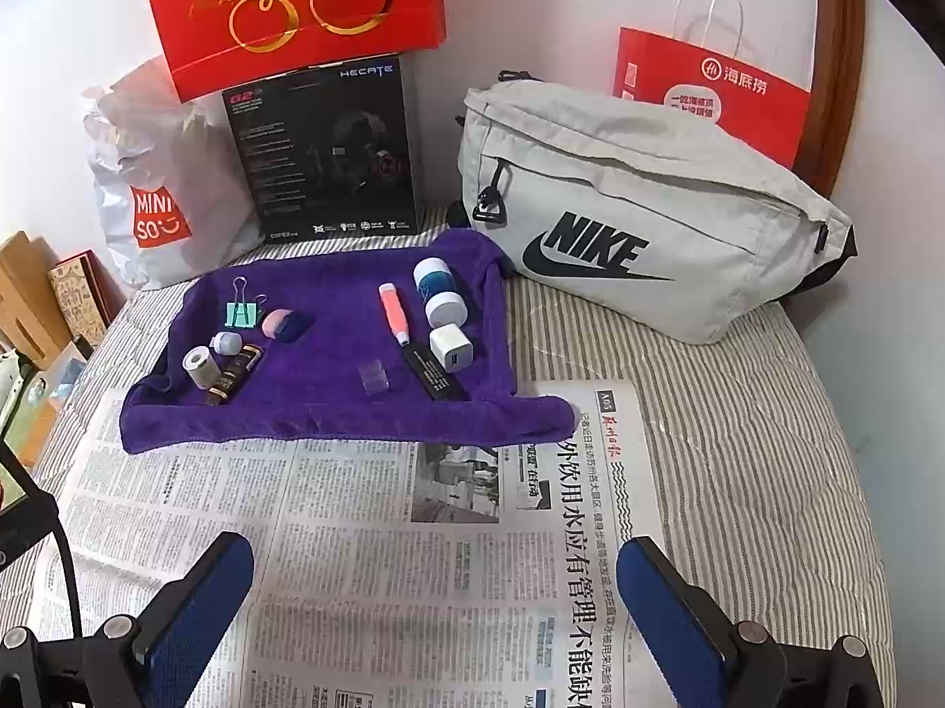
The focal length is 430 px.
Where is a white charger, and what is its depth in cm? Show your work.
Pixel: (452, 348)
Opposite edges: (438, 327), (465, 367)
Size in pixels = sqrt((465 - 438)**2 + (367 - 327)**2) = 48 px
Real size ~ 4.0 cm
Distance from the camera = focal length * real size / size in pixels = 430 * 4.0 / 48 = 35.8 cm
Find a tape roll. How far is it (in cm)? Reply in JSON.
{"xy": [198, 364], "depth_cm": 34.8}
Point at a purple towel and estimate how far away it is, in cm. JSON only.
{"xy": [306, 385], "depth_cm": 36.0}
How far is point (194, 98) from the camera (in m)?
0.336
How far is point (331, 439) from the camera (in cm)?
32.8
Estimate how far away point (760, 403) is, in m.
0.320
